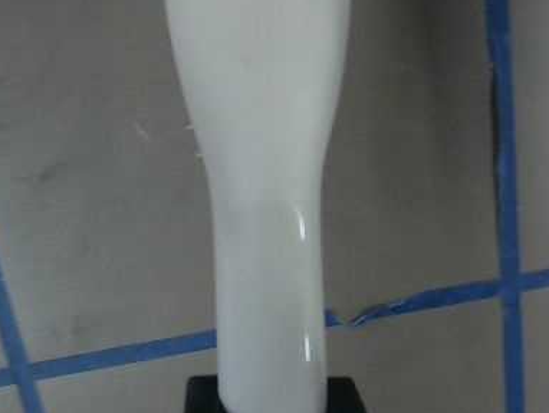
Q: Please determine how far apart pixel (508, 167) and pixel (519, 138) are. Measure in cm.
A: ~1.4 cm
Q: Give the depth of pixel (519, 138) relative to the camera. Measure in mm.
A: About 303 mm.
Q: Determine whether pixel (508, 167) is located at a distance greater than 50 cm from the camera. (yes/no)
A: No
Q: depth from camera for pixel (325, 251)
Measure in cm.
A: Close to 31.3 cm.
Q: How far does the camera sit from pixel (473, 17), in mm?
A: The camera is 280 mm from pixel (473, 17).
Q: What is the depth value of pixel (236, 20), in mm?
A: I'd say 140 mm.
